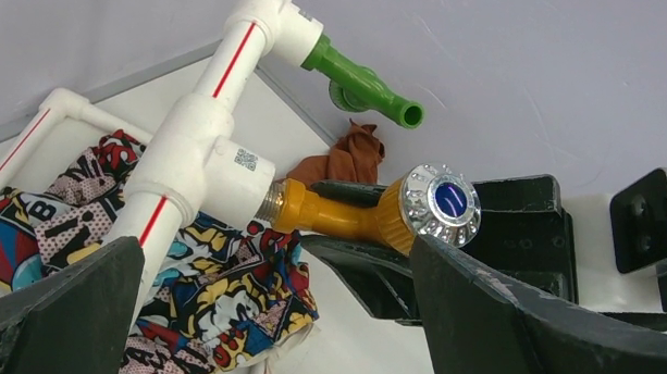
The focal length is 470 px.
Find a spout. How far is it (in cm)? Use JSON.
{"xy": [359, 90], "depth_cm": 34.4}
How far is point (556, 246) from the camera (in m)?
0.230
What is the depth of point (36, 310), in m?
0.087
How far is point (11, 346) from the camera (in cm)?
7.7
